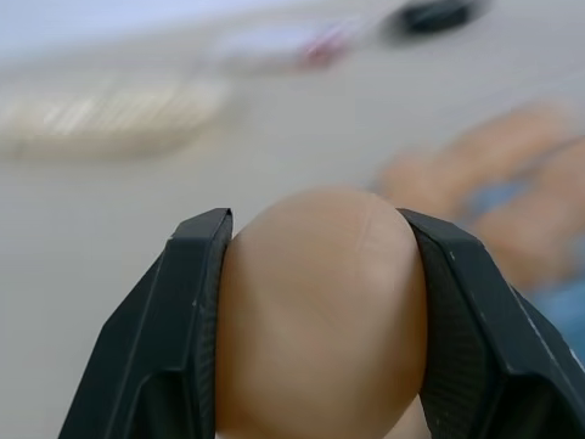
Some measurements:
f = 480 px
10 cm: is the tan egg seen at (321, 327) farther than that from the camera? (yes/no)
No
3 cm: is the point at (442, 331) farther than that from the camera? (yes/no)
Yes
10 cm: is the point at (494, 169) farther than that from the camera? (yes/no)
Yes
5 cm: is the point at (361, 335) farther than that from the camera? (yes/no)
Yes
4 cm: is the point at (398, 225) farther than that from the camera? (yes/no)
Yes
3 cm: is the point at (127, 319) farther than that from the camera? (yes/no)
Yes
